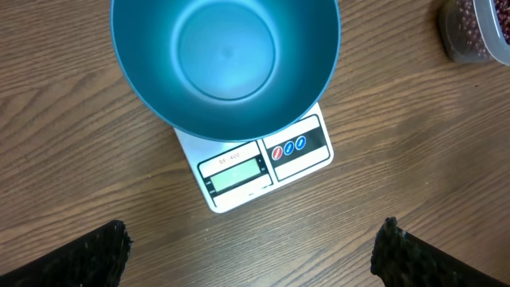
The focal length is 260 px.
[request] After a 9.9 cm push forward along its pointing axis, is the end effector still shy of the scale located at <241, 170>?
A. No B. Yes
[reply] B.
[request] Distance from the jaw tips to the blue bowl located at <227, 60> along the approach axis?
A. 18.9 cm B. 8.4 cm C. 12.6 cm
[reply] A.
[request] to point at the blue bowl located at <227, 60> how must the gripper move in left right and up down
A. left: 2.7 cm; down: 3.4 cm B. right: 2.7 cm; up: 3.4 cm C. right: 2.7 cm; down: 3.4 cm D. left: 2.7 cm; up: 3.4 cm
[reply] D.
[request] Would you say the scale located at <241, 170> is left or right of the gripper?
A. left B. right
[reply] A.
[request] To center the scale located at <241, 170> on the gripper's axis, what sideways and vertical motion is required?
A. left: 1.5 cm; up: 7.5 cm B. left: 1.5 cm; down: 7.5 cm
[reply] B.
